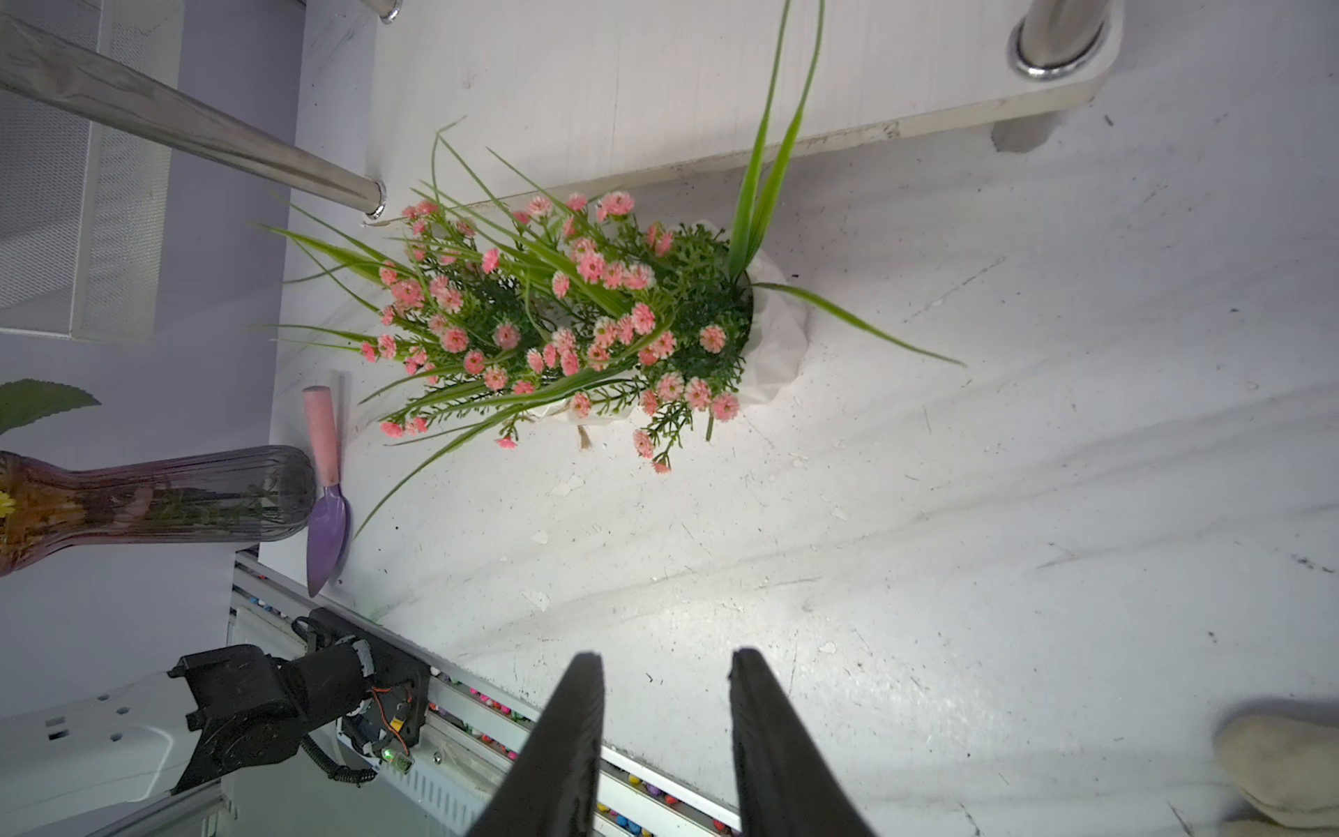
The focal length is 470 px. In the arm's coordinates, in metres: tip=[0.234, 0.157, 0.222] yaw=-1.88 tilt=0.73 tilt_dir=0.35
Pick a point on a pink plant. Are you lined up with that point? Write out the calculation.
Pink plant: pixel (713, 335)
Where the gripper would land if lowered vertically: (835, 535)
Gap right in the image ~ -0.022 m
Gap up in the image ~ 0.086 m
Image right, in the arm's axes = (cos(yaw), sin(yaw)) = (cos(-1.88), sin(-1.88)) = (-0.304, -0.953)
Image up, in the arm's axes = (-sin(yaw), cos(yaw)) = (0.953, -0.304)
Move = gap right * image right + gap up * image up = -0.022 * (-0.304, -0.953) + 0.086 * (0.953, -0.304) = (0.089, -0.005) m
Target = tip + move = (0.234, 0.157) + (0.089, -0.005) = (0.323, 0.152) m
Length of the move = sqrt(0.089**2 + (-0.005)**2) = 0.089 m
Lined up (within 0.02 m)? 0.089 >= 0.02, so no
